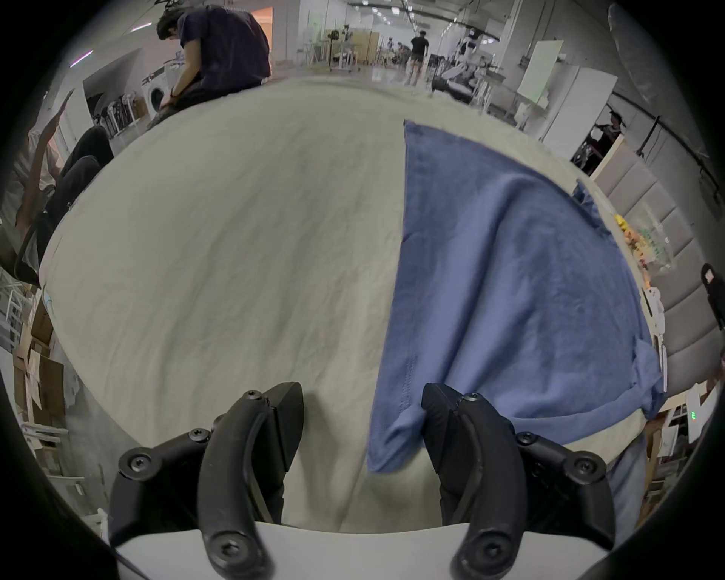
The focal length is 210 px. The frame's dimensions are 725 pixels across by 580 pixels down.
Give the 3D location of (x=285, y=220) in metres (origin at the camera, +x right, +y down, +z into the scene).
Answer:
(-0.068, -0.062, 0.174)

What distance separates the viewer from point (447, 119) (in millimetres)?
385

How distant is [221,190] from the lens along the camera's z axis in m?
0.189

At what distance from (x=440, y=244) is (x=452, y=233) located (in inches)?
0.82

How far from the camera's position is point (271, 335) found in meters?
0.130

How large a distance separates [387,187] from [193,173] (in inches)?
10.38

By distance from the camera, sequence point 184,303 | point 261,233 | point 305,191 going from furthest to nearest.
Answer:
point 305,191, point 261,233, point 184,303

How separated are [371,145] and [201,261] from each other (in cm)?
25.4

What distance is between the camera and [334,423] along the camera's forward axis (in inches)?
4.54

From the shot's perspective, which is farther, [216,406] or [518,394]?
[518,394]

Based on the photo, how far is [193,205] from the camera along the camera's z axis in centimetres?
17.6

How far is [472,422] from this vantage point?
64mm

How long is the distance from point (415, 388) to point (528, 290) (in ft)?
0.521

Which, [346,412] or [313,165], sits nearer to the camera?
[346,412]

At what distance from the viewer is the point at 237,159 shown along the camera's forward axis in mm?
220

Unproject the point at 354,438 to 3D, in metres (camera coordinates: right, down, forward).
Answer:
(-0.005, 0.091, 0.112)

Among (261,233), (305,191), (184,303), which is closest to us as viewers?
(184,303)

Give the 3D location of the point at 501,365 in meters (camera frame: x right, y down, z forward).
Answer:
(0.117, 0.063, 0.151)

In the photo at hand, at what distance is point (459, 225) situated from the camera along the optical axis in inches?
7.68

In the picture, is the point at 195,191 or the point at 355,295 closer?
the point at 355,295

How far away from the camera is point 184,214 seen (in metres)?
0.169

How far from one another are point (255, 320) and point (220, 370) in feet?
0.139

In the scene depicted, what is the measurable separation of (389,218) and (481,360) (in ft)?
0.476
